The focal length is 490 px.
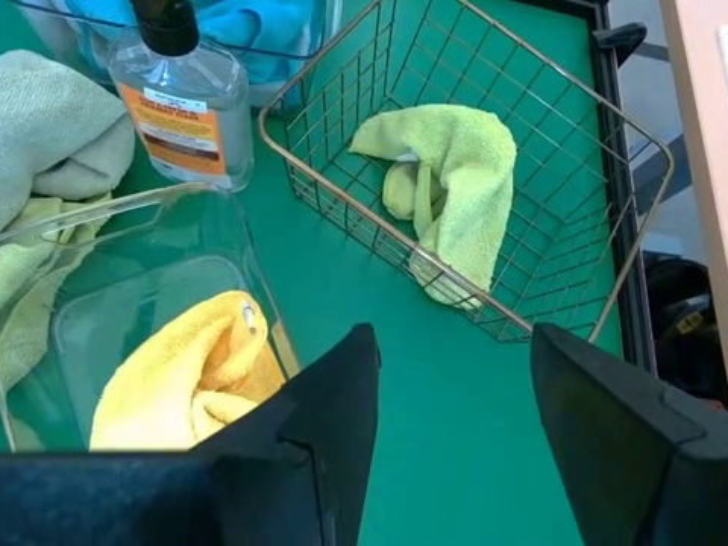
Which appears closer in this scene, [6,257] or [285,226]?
[6,257]

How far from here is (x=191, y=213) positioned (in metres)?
0.446

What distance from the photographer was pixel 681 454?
0.053m

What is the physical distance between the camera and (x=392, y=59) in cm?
53.6

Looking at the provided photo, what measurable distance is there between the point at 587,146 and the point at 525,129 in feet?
0.257

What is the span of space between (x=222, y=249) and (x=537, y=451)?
13.09 inches

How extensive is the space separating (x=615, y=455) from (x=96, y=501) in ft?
0.210

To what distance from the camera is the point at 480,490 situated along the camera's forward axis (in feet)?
1.344

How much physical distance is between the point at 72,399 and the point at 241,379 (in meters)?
0.140

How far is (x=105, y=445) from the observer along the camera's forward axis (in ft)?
1.092

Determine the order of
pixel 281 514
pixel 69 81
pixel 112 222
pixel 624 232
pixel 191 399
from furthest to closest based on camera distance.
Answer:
pixel 624 232 → pixel 112 222 → pixel 69 81 → pixel 191 399 → pixel 281 514

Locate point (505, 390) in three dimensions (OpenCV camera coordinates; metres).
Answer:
(0.131, 0.108, 0.440)

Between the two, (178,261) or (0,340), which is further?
(178,261)

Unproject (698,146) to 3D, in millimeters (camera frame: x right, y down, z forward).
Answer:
(411, -156, 565)

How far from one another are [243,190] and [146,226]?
0.288 ft

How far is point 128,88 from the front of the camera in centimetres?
33.2

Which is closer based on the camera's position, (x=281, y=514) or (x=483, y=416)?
(x=281, y=514)

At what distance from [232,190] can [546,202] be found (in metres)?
0.320

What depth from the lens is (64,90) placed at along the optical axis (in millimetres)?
365

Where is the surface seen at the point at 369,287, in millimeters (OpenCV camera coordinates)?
(6, 13, 451)

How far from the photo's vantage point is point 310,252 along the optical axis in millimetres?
453

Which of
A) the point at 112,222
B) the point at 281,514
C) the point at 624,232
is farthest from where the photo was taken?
the point at 624,232

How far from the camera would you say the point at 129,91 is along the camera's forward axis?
0.335 meters
